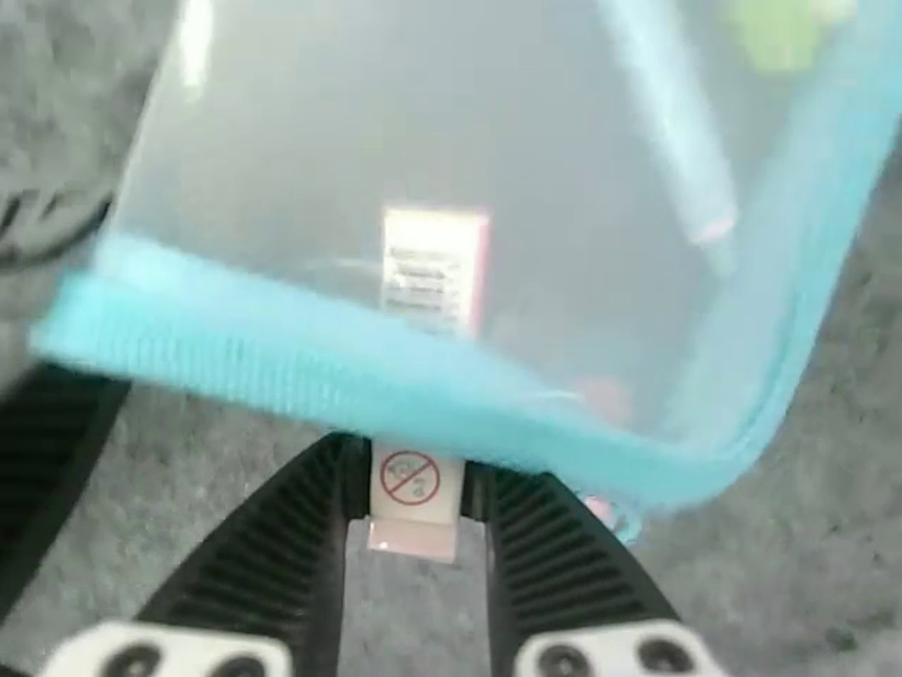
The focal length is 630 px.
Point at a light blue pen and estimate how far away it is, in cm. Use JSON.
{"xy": [646, 27], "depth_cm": 15.9}
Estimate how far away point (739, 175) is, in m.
0.172
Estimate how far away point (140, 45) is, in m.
0.158
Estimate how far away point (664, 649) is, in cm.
7.6
